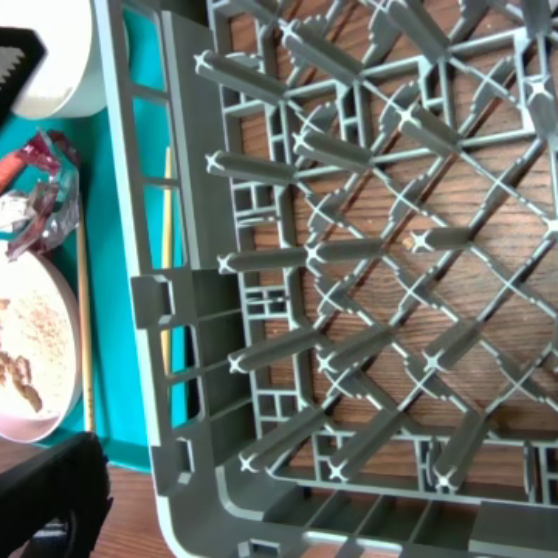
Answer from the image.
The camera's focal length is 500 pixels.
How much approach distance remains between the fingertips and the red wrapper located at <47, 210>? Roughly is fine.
0.32 m.
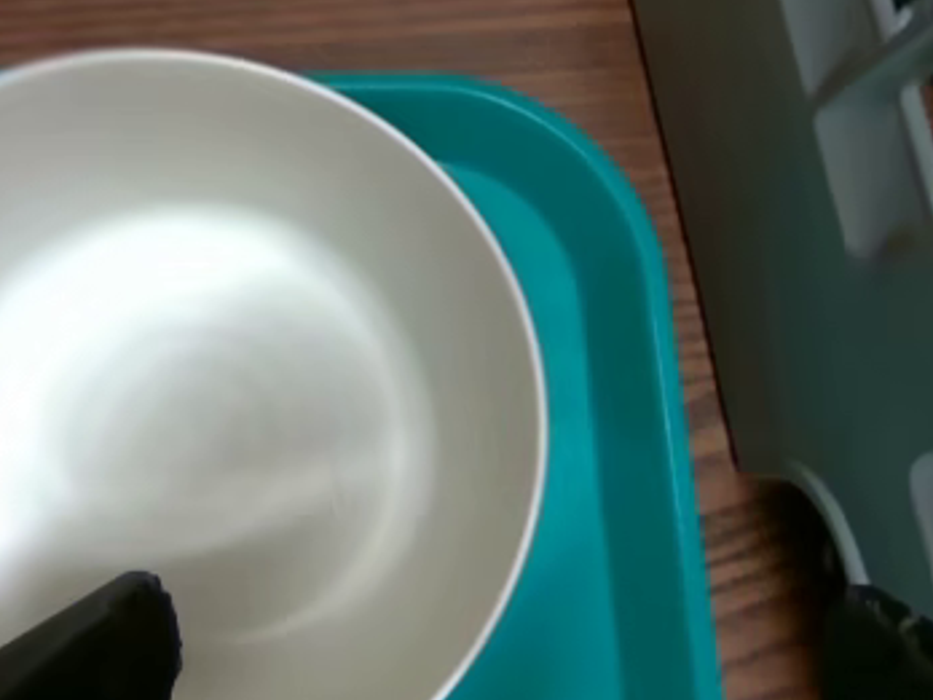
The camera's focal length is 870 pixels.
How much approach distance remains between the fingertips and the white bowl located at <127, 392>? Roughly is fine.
0.06 m.
